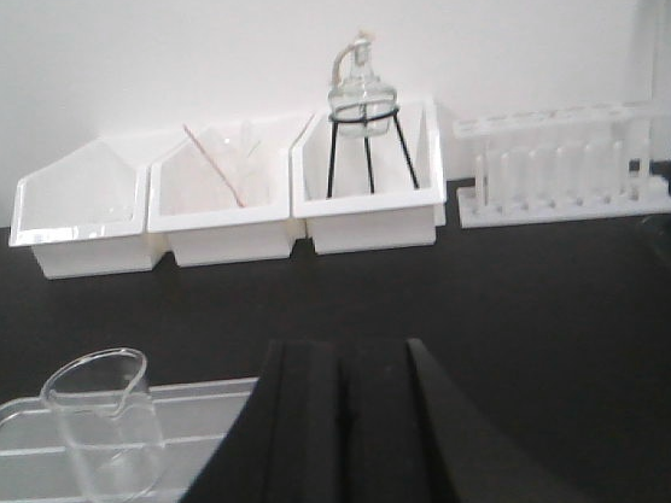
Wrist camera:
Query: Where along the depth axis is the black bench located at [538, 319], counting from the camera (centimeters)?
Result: 47.1 cm
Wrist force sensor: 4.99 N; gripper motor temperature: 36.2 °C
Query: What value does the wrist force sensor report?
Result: The wrist force sensor reports 4.99 N.
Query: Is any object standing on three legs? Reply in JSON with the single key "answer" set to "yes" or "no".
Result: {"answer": "yes"}
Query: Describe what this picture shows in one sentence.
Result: A dark bench holds a row of white open bins, a glass vessel on a black tripod stand and a white rack, with a clear beaker by a grey tray in front and dark gripper fingers at the bottom edge.
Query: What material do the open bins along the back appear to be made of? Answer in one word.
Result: Plastic
